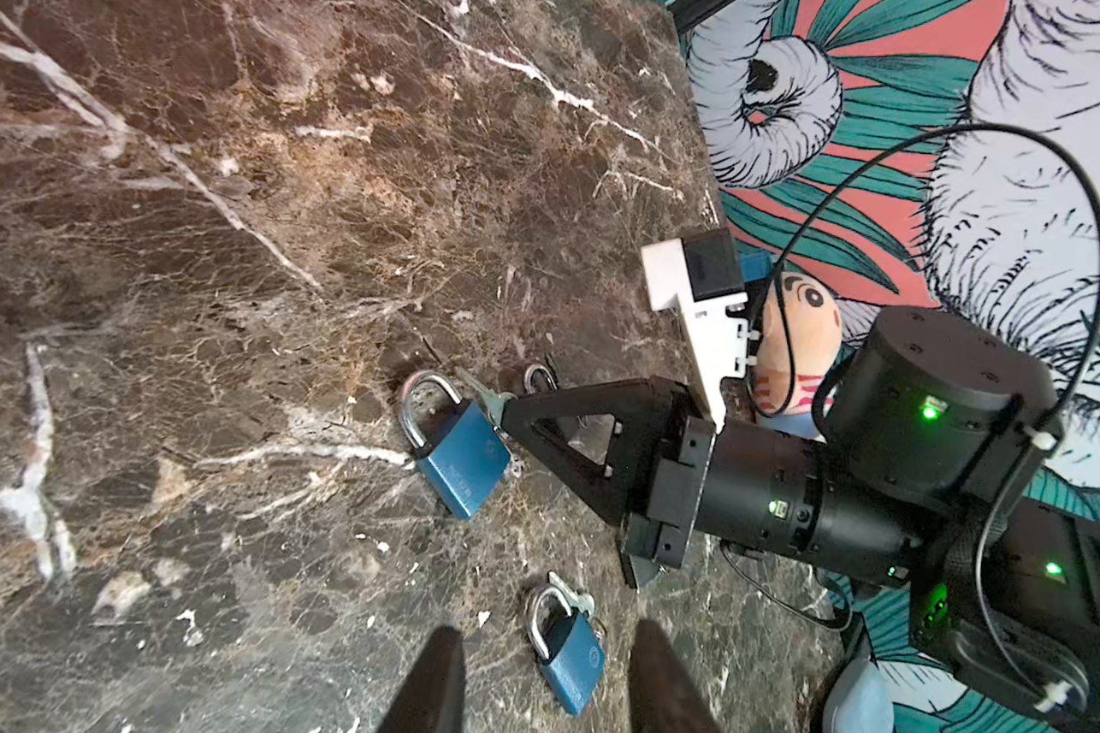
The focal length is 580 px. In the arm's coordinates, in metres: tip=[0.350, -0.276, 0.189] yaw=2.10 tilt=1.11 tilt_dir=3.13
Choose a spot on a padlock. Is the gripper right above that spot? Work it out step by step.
Padlock: pixel (462, 460)
Where the gripper would land: (178, 622)
Gap right in the picture ≈ 0.110 m
Gap up in the picture ≈ 0.065 m
Picture right, in the arm's axes = (cos(yaw), sin(yaw)) = (cos(2.10), sin(2.10)) = (-0.505, 0.863)
Picture up, in the arm's axes = (-sin(yaw), cos(yaw)) = (-0.863, -0.505)
Move = gap right · picture right + gap up · picture up = 0.110 · (-0.505, 0.863) + 0.065 · (-0.863, -0.505) = (-0.112, 0.062) m
Goal = tip + move = (0.350, -0.276) + (-0.112, 0.062) = (0.238, -0.214) m
Length of the move = √((-0.112)² + 0.062²) = 0.128 m
Lined up (within 0.02 m)? 0.128 ≥ 0.02, so no
